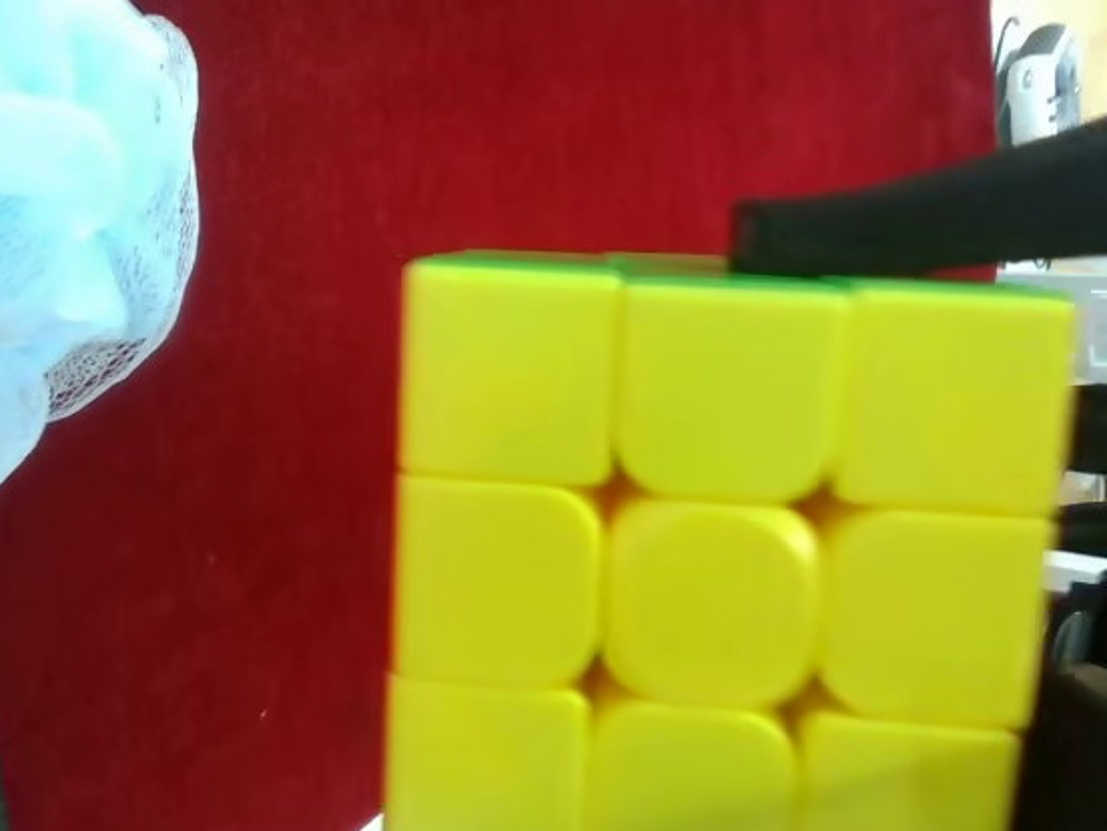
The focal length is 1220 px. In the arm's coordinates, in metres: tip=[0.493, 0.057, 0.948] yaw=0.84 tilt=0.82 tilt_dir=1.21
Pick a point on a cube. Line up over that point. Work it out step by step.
Cube: pixel (957, 410)
Where the gripper would land: (508, 768)
Offset right in the picture ~ 0.025 m
Offset up in the picture ~ 0.034 m
Picture right, in the arm's axes = (cos(yaw), sin(yaw)) = (cos(0.84), sin(0.84)) = (0.667, 0.745)
Picture up, in the arm's axes = (-sin(yaw), cos(yaw)) = (-0.745, 0.667)
Move = offset right * picture right + offset up * picture up = 0.025 * (0.667, 0.745) + 0.034 * (-0.745, 0.667) = (-0.009, 0.041) m
Goal = tip + move = (0.493, 0.057) + (-0.009, 0.041) = (0.484, 0.098) m
Length of the move = sqrt((-0.009)**2 + 0.041**2) = 0.042 m
Lined up to begin with (within 0.02 m)? 0.042 >= 0.02, so no
